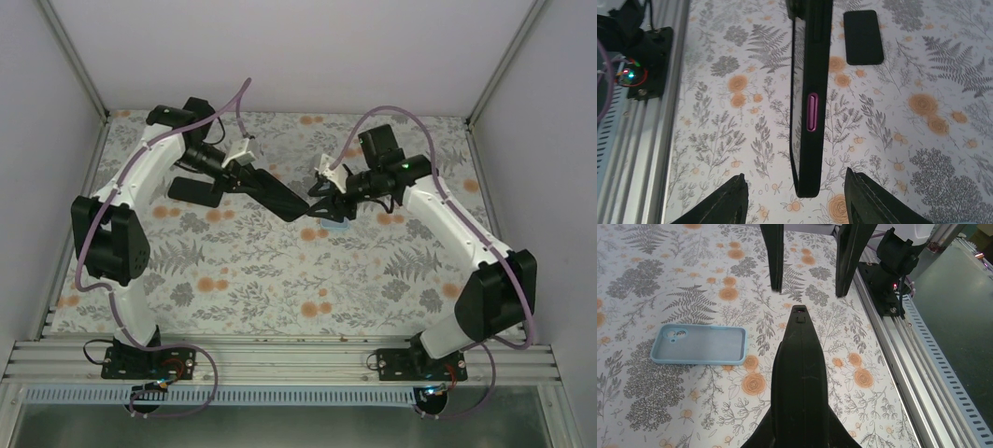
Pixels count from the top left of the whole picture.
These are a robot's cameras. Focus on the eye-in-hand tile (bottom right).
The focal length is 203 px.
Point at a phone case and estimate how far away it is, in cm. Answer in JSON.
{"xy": [697, 345], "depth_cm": 35.8}
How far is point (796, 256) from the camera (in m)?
0.567
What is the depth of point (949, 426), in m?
0.356
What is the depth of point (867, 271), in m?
0.571
